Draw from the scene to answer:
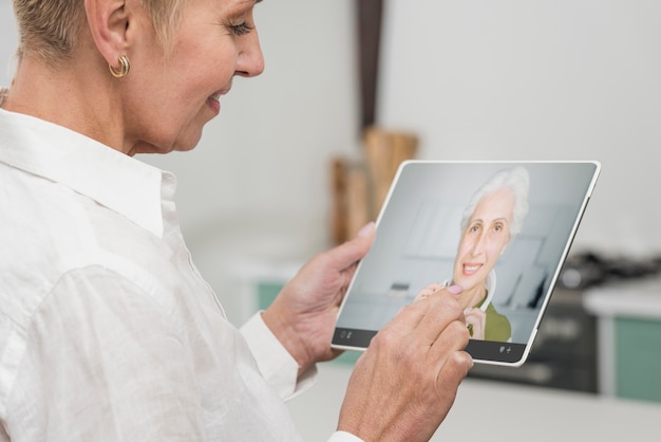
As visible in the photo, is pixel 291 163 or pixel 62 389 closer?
pixel 62 389

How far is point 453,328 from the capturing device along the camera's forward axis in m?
0.96

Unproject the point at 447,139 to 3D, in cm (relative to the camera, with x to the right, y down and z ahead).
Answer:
(41, -29, 324)

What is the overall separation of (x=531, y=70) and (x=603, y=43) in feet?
0.80

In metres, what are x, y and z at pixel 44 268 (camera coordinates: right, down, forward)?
(-0.23, 0.04, 0.75)

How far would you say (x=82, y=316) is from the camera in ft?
2.40

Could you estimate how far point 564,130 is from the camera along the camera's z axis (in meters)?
3.00

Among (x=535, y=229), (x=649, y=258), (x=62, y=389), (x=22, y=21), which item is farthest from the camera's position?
(x=649, y=258)

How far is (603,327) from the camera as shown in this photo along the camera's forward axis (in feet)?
7.94

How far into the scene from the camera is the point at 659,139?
9.33 ft

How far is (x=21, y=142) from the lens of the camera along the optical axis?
2.72ft

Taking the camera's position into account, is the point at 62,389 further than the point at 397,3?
No

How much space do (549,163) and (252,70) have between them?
411 mm

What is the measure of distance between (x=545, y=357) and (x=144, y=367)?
1.96 meters

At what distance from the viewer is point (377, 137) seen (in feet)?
10.5

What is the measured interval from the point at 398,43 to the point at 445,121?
33cm

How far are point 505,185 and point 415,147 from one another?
2.10 m

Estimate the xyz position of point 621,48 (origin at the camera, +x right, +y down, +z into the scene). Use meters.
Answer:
(0.91, -0.54, 2.90)

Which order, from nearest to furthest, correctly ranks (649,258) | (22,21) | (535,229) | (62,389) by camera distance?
(62,389) → (22,21) → (535,229) → (649,258)

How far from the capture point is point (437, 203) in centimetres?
122

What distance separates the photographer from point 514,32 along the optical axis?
3064 mm

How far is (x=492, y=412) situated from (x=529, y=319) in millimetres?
375
